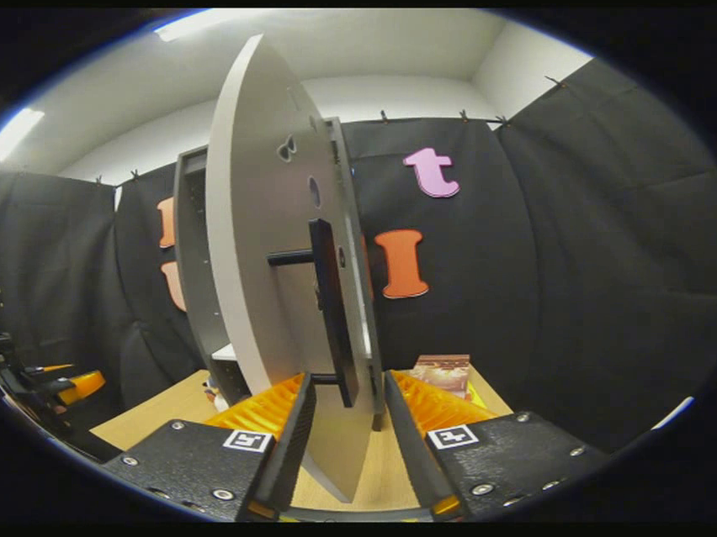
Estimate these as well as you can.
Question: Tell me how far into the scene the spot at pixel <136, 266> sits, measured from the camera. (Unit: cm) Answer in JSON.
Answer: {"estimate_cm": 88.0}

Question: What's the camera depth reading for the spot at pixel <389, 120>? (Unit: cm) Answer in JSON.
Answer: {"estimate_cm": 97.6}

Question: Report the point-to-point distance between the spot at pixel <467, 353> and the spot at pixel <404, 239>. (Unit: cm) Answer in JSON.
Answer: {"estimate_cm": 61.9}

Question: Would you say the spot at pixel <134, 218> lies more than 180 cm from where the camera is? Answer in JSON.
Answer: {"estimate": false}

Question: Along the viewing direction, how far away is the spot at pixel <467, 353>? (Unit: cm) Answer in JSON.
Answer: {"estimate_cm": 97.6}

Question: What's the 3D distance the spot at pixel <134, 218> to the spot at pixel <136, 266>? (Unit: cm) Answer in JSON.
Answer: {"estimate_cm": 29.4}

